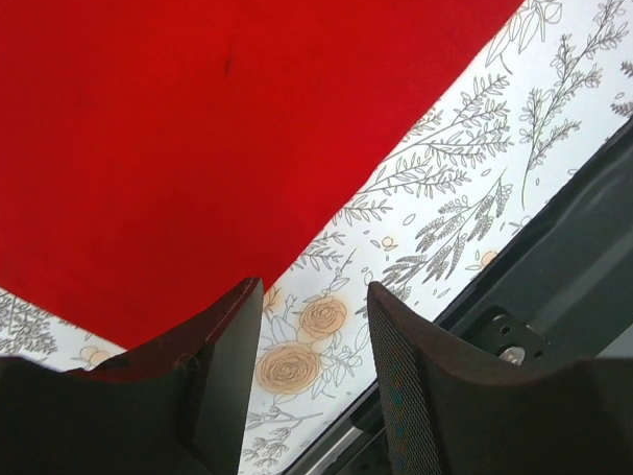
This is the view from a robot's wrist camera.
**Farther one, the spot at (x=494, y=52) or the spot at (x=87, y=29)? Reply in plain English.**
Seen from the camera, of the spot at (x=494, y=52) and the spot at (x=87, y=29) the further one is the spot at (x=494, y=52).

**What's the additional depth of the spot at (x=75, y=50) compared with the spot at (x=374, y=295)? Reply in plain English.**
The depth gap between the spot at (x=374, y=295) and the farther spot at (x=75, y=50) is 2.8 cm.

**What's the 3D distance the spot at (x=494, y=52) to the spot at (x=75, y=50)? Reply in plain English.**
A straight line from the spot at (x=494, y=52) to the spot at (x=75, y=50) would be 18.0 cm long.

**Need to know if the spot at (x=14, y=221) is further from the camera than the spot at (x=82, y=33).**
Yes.

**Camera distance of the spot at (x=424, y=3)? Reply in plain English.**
The z-distance from the camera to the spot at (x=424, y=3) is 17.4 cm.

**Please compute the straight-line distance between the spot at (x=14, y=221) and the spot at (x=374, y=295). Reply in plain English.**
In the real scene, the spot at (x=14, y=221) and the spot at (x=374, y=295) are separated by 16.1 cm, point to point.

